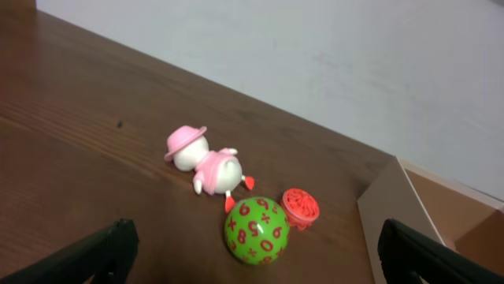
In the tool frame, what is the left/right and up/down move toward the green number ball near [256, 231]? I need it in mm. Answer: right by 3 and down by 103
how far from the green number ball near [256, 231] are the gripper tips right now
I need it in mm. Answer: 146
